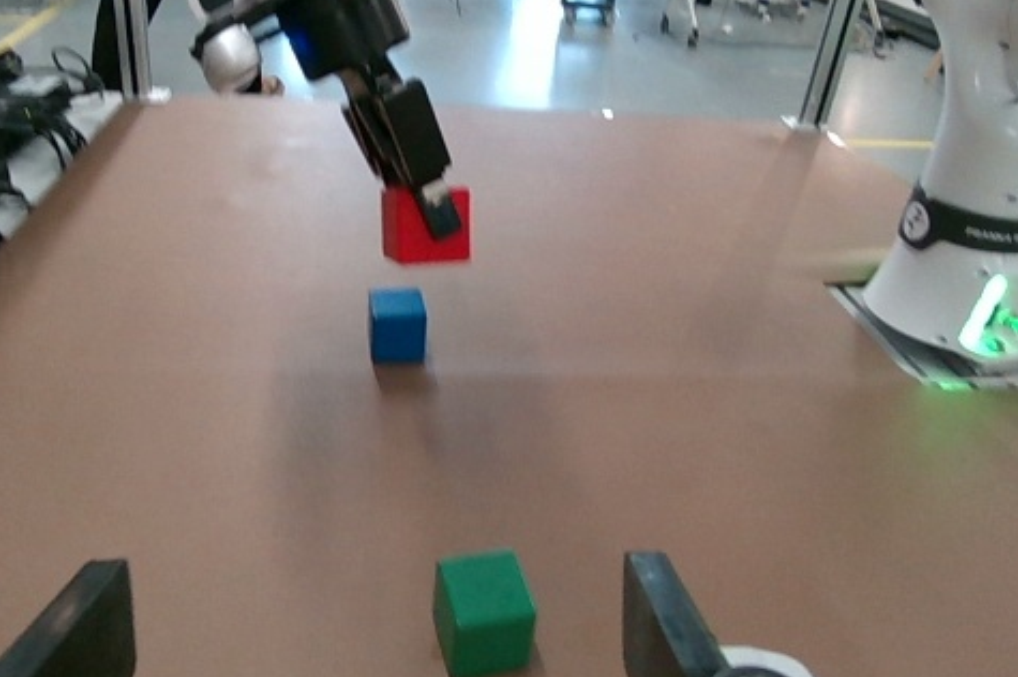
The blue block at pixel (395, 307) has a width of 51 millimeters.
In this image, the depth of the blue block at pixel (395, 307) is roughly 765 millimeters.
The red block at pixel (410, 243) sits 618 millimeters from the camera.
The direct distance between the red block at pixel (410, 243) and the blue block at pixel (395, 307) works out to 159 millimeters.
